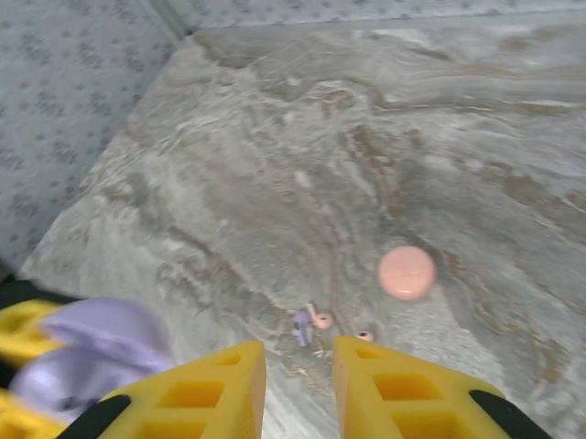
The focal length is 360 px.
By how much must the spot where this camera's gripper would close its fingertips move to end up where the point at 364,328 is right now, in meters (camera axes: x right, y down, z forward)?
(0.063, 0.064, 0.232)

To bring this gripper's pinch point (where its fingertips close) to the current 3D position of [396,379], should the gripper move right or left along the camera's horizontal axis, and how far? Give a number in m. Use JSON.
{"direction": "right", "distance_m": 0.019}

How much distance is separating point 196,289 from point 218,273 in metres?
0.033

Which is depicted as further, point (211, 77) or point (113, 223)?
point (211, 77)

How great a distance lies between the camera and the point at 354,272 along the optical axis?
0.354 m

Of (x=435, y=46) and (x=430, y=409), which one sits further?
(x=435, y=46)

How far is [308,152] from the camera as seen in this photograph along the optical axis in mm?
450

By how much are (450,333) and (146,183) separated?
0.477m

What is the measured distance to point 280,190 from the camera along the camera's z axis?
44.1 cm

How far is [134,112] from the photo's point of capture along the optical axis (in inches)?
26.84

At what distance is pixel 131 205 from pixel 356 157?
357 millimetres

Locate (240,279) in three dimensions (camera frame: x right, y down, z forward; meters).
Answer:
(-0.061, 0.068, 0.406)

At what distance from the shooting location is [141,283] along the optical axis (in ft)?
1.540

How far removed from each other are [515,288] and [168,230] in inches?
16.18

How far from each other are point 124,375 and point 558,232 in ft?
1.084

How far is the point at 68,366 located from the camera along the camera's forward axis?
117 mm

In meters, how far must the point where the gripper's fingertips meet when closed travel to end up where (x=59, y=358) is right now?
0.084

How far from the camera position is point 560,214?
0.301m

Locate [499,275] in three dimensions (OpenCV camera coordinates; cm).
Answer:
(17.3, 4.7, 29.9)

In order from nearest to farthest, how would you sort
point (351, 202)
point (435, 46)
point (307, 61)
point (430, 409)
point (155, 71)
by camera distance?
point (430, 409) → point (351, 202) → point (435, 46) → point (307, 61) → point (155, 71)

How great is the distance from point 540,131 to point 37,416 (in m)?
0.418

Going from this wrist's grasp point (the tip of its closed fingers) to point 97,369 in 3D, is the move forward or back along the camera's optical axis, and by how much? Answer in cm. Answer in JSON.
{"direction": "forward", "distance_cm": 2.7}

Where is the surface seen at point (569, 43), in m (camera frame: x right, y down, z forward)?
(0.287, -0.184, 0.369)

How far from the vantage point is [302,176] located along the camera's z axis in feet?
1.436

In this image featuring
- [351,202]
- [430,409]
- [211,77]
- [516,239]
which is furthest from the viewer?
[211,77]

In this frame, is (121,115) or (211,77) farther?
(121,115)

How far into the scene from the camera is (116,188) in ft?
1.940
